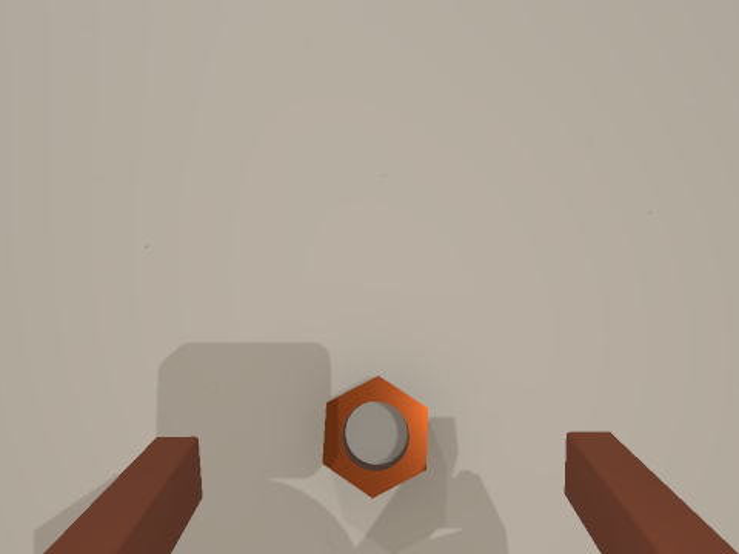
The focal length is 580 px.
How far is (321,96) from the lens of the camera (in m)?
0.222

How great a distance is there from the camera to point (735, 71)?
0.721ft

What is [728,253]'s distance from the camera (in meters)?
0.206

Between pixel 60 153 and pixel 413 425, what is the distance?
16.7 cm

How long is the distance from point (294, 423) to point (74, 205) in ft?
0.381

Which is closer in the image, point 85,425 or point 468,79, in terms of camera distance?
point 85,425

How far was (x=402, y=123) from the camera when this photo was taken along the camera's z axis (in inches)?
8.62

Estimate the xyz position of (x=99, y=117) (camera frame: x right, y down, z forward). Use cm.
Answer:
(-10.5, -6.2, 22.3)

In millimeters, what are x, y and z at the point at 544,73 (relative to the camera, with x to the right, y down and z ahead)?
(67, -78, 222)

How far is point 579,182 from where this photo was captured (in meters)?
0.213

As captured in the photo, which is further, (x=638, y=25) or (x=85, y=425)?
(x=638, y=25)

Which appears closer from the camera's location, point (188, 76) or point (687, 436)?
point (687, 436)

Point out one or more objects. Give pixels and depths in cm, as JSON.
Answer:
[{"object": "nut", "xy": [374, 473], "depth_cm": 17.8}]

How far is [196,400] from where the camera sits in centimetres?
20.0

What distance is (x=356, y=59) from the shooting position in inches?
8.86

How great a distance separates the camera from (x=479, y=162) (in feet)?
0.706

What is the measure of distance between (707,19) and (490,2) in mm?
83

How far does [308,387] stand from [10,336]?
0.110 meters
